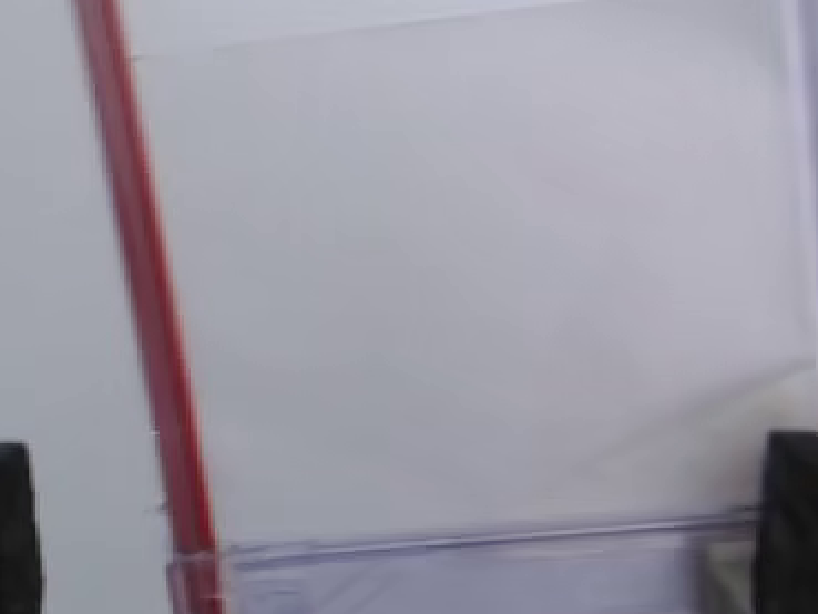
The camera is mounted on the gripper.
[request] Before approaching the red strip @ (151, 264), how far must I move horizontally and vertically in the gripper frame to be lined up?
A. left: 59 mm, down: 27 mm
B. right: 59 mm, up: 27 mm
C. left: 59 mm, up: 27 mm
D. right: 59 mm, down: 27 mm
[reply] A
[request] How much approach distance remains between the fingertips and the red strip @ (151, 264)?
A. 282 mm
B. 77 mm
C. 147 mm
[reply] C
